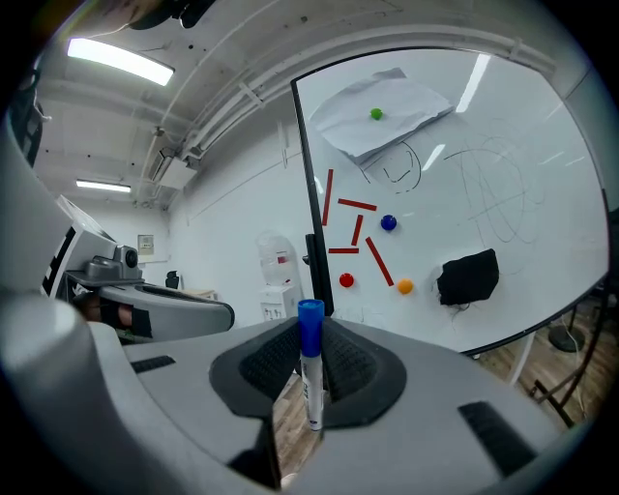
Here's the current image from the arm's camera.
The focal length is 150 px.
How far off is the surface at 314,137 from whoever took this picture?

About 1.1 ft.

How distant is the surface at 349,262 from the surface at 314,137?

About 1.0 ft.

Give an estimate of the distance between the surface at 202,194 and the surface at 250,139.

About 4.6 ft.

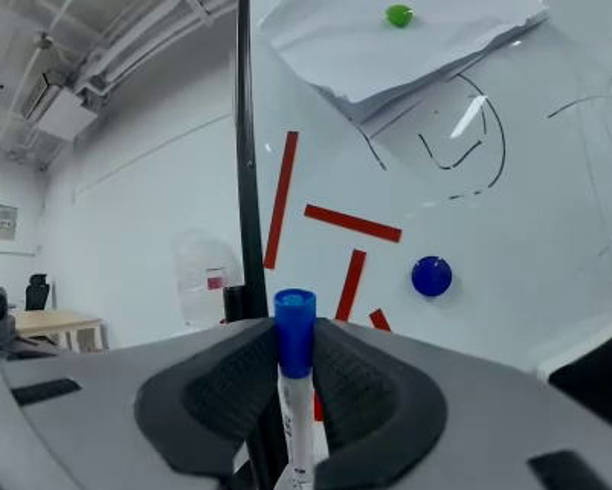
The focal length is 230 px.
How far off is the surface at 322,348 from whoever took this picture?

About 0.3 ft.

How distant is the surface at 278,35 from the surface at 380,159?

About 0.7 ft.

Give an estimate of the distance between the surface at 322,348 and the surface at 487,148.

About 0.6 ft.

